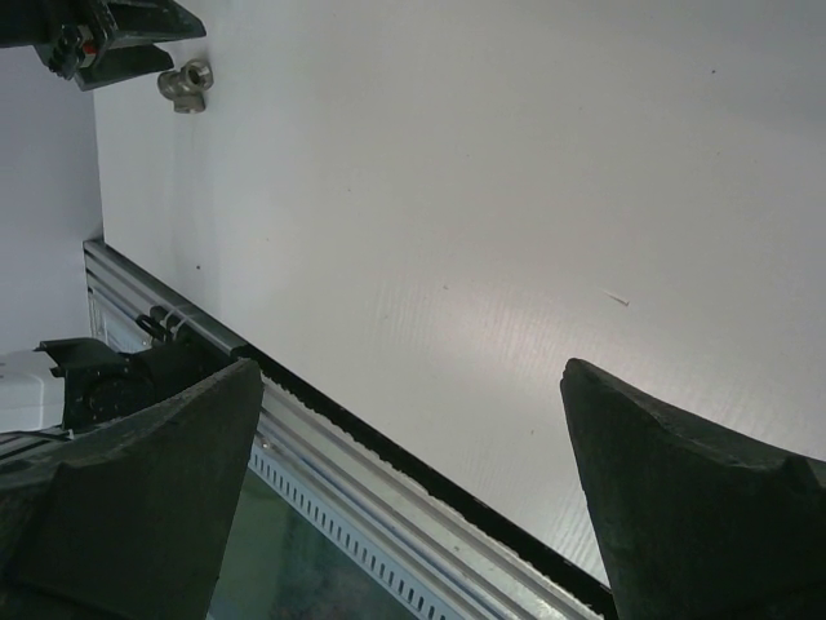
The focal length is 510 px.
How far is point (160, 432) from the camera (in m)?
0.090
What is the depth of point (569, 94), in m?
0.264
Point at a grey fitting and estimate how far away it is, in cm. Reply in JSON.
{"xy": [182, 87], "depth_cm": 44.4}
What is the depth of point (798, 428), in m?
0.234
